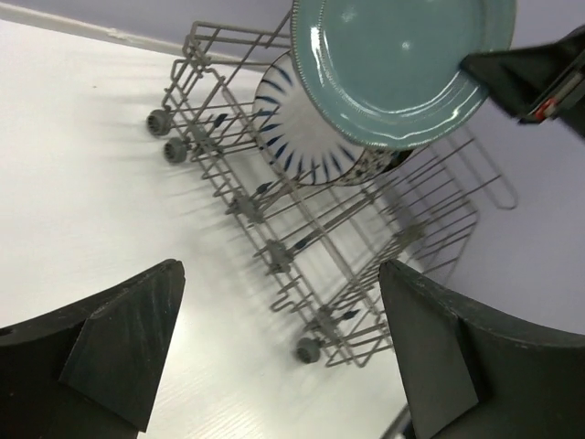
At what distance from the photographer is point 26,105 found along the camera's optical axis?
40.5 cm

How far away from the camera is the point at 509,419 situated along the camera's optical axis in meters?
0.06

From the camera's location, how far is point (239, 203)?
17.65 inches

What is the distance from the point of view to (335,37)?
325 mm

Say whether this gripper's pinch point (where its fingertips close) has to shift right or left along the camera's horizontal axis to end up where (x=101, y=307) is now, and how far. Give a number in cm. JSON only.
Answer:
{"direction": "left", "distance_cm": 4.4}

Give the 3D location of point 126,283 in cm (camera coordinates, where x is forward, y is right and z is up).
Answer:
(11.2, -5.3, -1.8)

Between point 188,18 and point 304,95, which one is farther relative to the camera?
point 188,18

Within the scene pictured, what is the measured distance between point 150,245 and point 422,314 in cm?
38.4

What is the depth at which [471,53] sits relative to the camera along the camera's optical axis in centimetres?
35.2

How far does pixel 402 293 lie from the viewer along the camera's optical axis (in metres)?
0.12

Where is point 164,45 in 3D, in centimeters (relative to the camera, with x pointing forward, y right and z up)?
(61.1, -22.4, 30.9)

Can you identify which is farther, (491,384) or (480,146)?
(480,146)

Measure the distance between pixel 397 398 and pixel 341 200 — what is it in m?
0.36

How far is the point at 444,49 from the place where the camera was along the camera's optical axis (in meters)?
0.35

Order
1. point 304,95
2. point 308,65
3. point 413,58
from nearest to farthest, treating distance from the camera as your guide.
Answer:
point 308,65 < point 413,58 < point 304,95

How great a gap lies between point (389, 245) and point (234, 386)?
17.39 inches

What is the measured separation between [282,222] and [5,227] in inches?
13.93

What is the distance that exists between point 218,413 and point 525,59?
1.549 ft

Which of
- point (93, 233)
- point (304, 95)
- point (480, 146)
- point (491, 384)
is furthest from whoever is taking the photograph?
point (480, 146)

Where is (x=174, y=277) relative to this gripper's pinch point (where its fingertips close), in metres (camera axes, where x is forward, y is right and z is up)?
(-0.012, -0.041, -0.004)

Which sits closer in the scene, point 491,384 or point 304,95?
point 491,384

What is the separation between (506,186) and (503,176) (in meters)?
0.02

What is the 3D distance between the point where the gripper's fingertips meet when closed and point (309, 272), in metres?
0.42

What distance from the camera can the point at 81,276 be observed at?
0.36m

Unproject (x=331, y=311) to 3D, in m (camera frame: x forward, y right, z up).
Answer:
(0.528, 0.054, -0.128)

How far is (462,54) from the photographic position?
35.4cm

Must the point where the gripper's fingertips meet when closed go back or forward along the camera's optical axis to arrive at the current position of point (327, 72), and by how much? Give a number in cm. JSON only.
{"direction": "forward", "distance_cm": 18.0}
